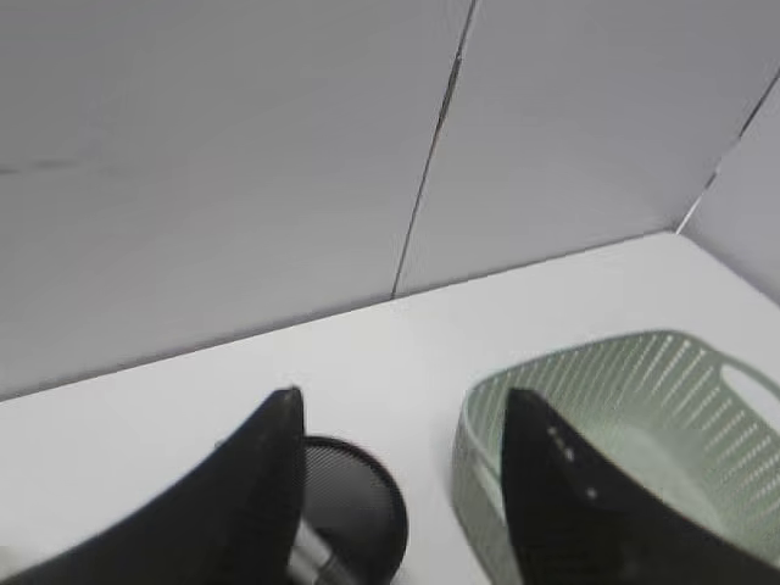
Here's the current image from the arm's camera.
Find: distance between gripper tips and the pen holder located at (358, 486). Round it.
roughly 17cm
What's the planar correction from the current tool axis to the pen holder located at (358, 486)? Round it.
left: 2cm / down: 12cm
